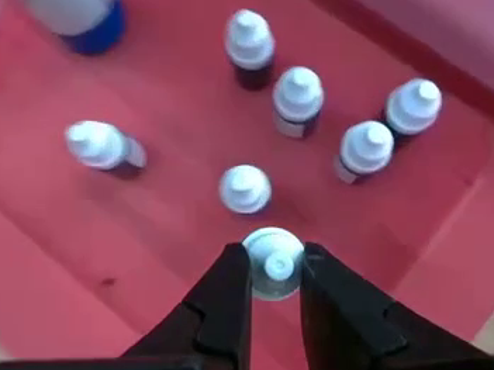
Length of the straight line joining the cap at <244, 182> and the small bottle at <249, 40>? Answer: around 5 cm
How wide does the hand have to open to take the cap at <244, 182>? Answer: around 2 cm
